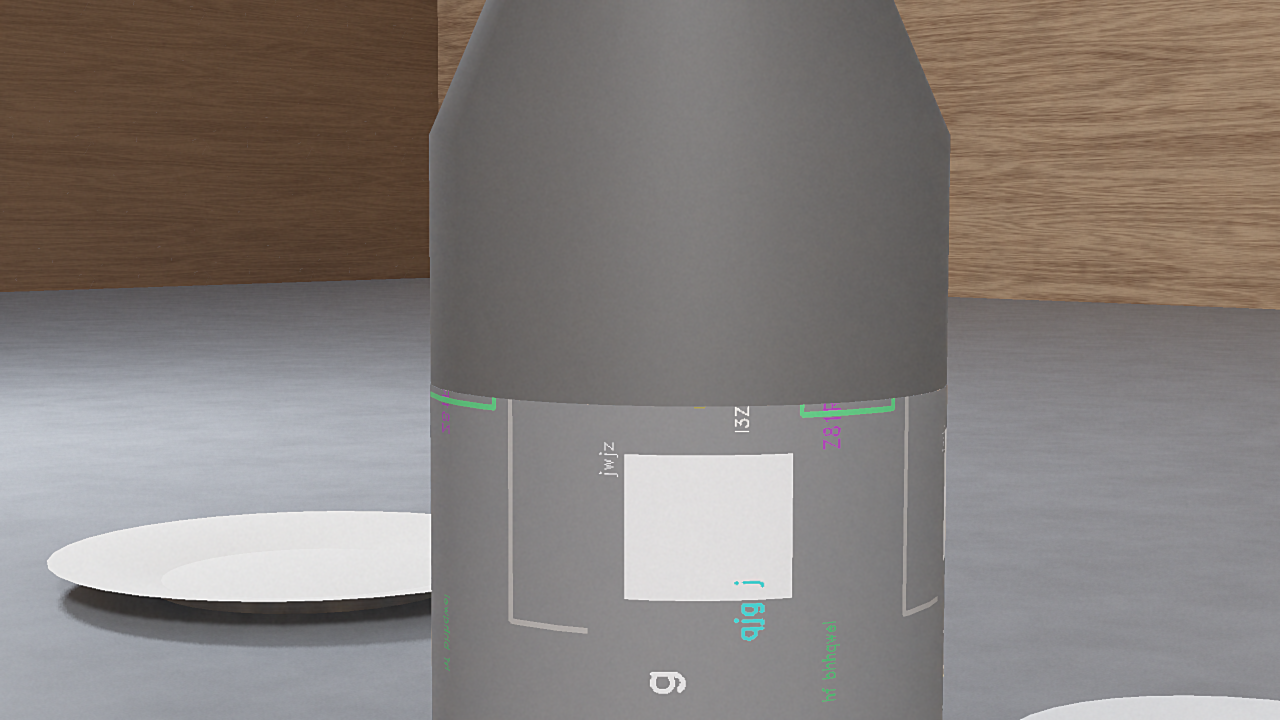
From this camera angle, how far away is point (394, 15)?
15.466ft

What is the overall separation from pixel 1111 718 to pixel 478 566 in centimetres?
40.5

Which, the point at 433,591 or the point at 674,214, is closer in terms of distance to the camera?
the point at 674,214

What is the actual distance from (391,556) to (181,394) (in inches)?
36.08

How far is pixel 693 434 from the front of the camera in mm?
247

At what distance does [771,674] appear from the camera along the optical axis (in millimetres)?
251

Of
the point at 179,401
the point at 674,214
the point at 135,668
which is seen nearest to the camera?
the point at 674,214

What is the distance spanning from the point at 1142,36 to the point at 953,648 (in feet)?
9.74

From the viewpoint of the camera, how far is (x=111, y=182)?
4.15 meters

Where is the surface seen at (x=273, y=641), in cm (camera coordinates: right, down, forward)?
(-14.9, 11.4, 78.0)

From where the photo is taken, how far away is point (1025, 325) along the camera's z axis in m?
2.91

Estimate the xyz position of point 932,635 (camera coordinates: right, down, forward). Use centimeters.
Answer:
(4.1, 3.9, 27.2)

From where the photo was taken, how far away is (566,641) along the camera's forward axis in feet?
0.83

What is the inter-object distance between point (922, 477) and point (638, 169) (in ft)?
0.20

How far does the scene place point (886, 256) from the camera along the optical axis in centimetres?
25.6

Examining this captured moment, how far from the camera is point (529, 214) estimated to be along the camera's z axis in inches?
9.93

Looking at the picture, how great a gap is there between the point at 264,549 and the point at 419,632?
19.3 centimetres

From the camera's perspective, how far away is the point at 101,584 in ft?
2.71

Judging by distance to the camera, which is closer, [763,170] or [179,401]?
[763,170]

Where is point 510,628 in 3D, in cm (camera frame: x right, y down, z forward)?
(-1.7, 3.6, 25.8)

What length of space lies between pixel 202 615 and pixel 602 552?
613 mm

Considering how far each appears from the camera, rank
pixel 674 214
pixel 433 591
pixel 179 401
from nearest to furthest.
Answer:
pixel 674 214
pixel 433 591
pixel 179 401
